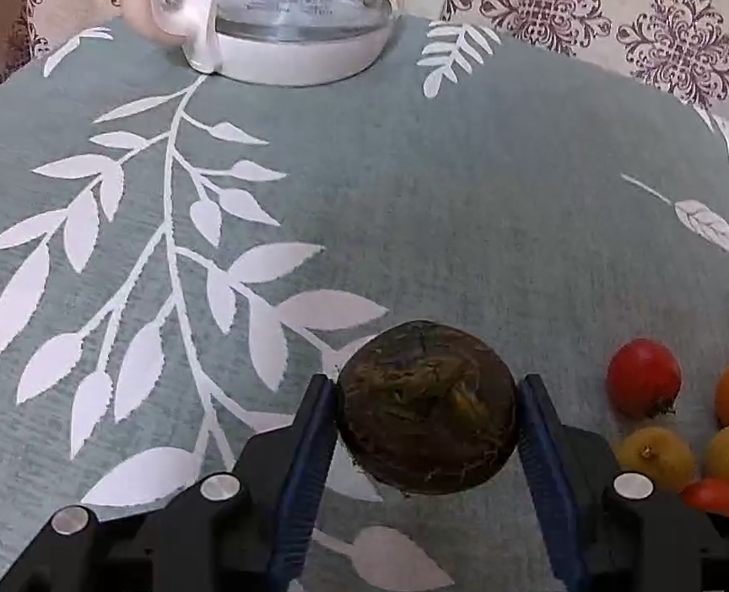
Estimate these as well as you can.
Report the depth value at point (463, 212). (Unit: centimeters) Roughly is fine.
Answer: 23
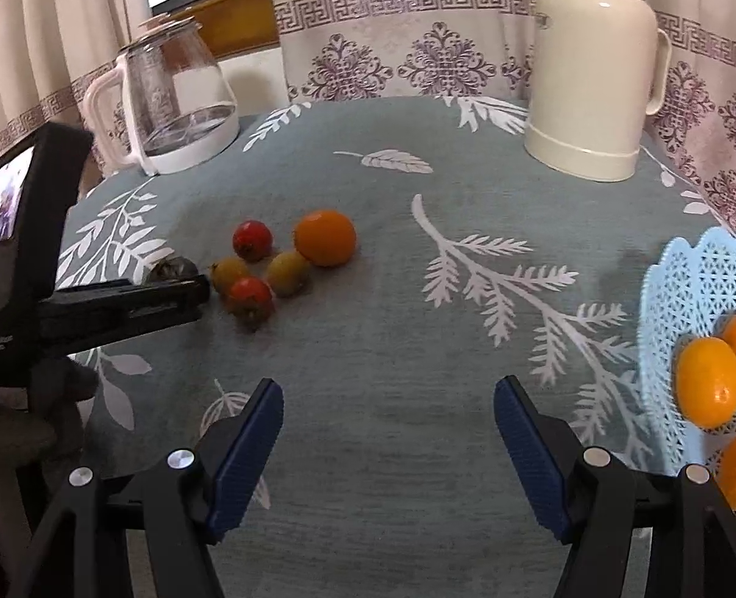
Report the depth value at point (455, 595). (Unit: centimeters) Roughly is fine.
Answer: 10
